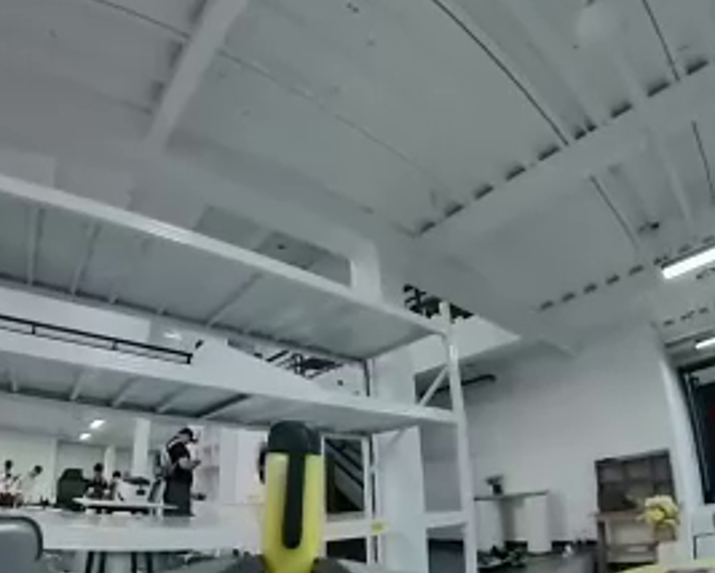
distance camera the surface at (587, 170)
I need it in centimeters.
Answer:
220.9
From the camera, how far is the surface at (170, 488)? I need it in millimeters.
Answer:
4379
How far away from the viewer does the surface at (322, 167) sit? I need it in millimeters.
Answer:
2352
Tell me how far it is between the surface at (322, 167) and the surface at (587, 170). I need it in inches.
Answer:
58.9
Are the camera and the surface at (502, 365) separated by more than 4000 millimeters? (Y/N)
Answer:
Y
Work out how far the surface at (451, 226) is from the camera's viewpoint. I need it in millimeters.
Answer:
2845
